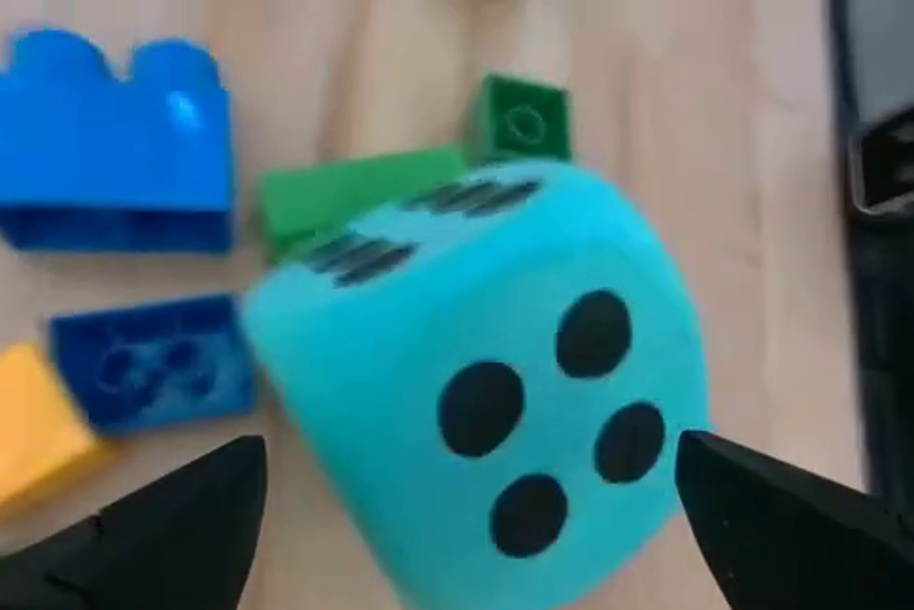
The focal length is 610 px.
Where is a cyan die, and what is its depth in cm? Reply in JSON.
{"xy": [484, 493], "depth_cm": 12.0}
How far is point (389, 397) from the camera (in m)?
0.111
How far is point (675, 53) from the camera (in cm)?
27.6
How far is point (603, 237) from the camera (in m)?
0.120
